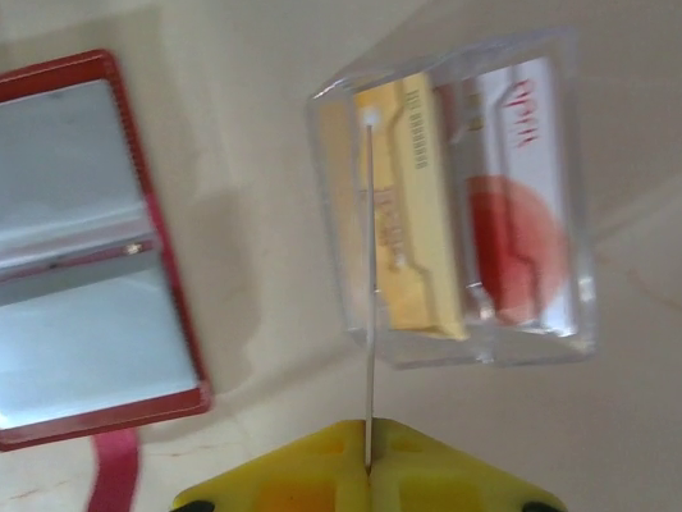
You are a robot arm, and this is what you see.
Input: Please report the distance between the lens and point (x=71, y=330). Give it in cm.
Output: It's 21.6 cm away.
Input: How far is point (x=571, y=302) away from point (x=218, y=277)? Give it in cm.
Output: Straight line: 14.2 cm.
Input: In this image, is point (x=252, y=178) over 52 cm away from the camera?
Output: no
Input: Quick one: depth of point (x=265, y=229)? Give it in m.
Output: 0.217 m.
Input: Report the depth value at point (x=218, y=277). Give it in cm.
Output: The camera is 22.1 cm from point (x=218, y=277).
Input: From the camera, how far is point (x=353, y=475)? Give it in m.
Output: It's 0.069 m away.
